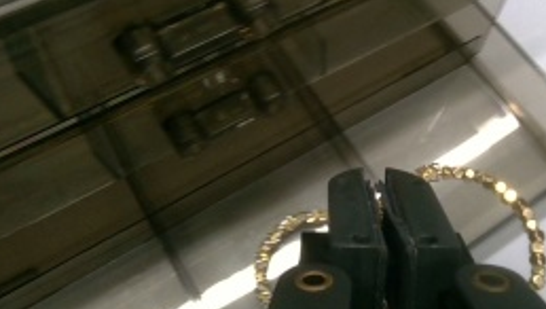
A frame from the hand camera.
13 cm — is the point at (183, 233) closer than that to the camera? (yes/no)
No.
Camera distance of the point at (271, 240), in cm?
16.7
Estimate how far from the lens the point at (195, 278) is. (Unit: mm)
166
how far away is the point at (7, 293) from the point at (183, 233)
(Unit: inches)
2.5
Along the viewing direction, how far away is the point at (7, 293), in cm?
16.9
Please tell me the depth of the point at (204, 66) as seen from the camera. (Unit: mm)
123
